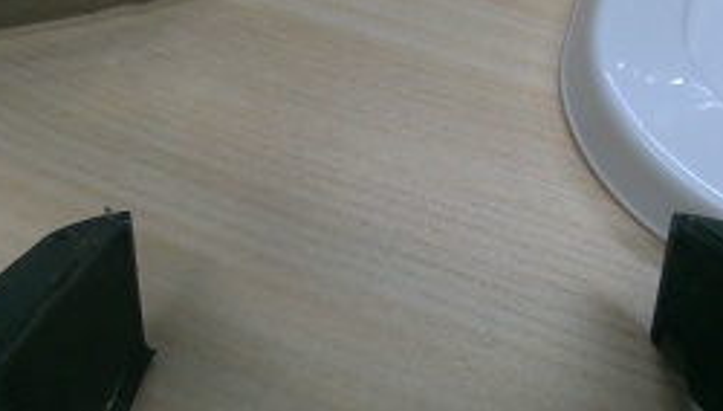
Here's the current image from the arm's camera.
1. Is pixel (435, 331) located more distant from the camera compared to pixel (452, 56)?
no
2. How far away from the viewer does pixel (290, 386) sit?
99 mm from the camera.
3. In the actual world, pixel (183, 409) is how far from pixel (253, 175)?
Straight line: 43 mm.
